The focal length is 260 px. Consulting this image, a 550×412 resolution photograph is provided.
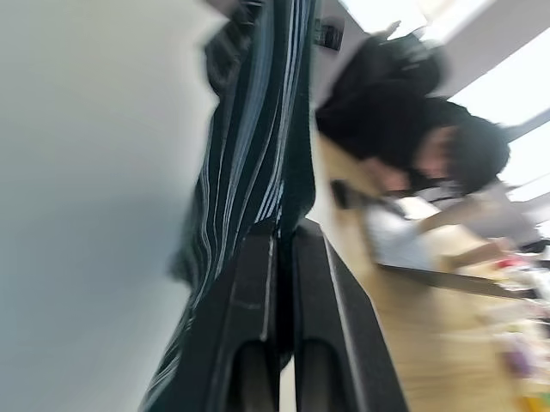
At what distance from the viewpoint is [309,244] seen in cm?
7.2

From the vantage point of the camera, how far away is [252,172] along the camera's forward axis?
0.12 meters

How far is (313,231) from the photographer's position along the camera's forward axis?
78 mm

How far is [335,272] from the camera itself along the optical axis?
66 mm

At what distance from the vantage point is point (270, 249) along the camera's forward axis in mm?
70

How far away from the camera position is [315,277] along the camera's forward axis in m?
0.06

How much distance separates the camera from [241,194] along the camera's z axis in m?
0.12

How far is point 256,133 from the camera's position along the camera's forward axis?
11.7 cm
